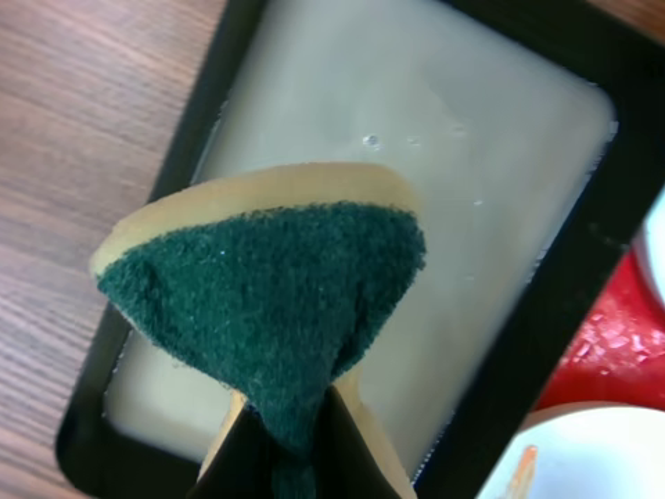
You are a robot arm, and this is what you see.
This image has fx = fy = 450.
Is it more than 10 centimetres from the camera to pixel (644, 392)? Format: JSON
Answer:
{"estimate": true}
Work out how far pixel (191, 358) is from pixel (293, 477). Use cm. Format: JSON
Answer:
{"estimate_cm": 2.8}
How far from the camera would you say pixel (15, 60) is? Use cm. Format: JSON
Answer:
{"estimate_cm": 18.9}
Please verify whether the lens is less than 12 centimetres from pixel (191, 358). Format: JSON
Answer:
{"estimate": true}
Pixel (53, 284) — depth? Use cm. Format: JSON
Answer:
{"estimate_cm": 21.0}
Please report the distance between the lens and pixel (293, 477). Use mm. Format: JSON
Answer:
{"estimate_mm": 80}
